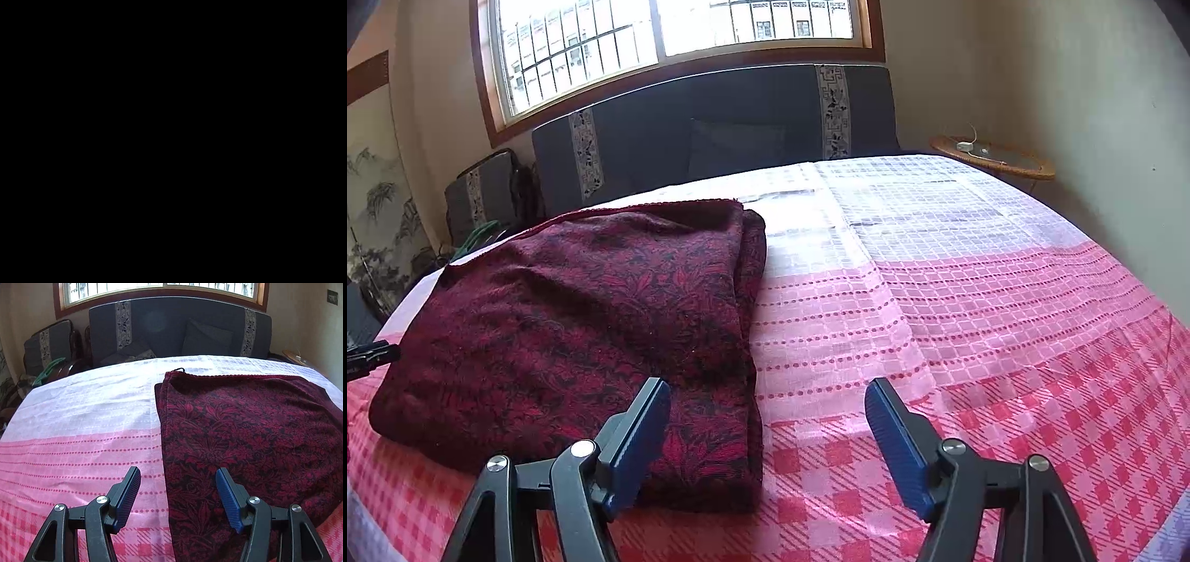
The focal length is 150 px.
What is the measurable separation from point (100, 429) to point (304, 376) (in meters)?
0.705

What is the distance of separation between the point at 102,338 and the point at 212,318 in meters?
0.858

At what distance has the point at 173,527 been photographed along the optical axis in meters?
0.103

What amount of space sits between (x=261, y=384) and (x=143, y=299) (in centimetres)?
112.8

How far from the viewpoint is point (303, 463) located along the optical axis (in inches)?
5.05

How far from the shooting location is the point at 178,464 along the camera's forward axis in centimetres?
14.1

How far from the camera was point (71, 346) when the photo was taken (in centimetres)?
94.8

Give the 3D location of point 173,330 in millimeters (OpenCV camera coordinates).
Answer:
(8, -695, 1011)

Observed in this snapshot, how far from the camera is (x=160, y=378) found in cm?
32.5

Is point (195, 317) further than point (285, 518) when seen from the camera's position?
Yes

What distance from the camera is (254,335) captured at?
3.480 ft

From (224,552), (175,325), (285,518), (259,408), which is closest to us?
(285,518)

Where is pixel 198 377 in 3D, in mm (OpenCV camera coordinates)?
(40, -68, 221)

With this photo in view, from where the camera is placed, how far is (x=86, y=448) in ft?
0.647

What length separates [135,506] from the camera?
0.141m

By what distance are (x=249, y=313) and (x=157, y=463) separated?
1431mm

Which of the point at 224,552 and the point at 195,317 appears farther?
the point at 195,317

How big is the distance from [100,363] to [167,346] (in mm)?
530

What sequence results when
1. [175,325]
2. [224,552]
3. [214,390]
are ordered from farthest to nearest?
[175,325]
[214,390]
[224,552]

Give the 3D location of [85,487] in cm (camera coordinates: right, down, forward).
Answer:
(-10.6, 7.7, 15.4)

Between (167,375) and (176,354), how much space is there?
1013 millimetres

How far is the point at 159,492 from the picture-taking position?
153 millimetres

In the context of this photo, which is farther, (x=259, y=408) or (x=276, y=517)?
(x=259, y=408)
